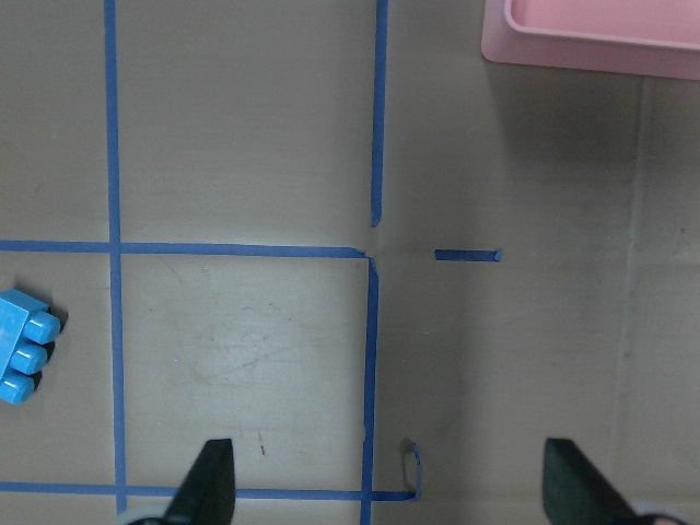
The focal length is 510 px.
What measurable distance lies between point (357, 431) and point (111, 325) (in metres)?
0.256

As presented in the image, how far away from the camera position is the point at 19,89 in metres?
0.455

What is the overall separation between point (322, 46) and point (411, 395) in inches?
13.11

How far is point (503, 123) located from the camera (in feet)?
1.509

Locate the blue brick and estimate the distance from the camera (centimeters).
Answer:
[23, 343], 45.8 centimeters

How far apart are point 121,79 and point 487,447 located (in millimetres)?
484

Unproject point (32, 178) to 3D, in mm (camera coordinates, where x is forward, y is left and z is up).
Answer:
(464, 294, 79)

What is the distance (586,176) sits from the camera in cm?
46.5

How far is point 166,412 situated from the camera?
1.605 ft

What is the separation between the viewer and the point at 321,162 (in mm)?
463

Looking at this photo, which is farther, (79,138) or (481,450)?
(481,450)

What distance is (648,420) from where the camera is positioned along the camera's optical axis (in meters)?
0.492

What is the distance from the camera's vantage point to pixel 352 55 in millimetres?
453

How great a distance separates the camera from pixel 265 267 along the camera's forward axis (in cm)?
47.4

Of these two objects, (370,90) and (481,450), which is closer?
(370,90)

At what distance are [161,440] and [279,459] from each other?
0.381 ft

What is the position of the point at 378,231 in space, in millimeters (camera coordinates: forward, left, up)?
(470, -24, 31)
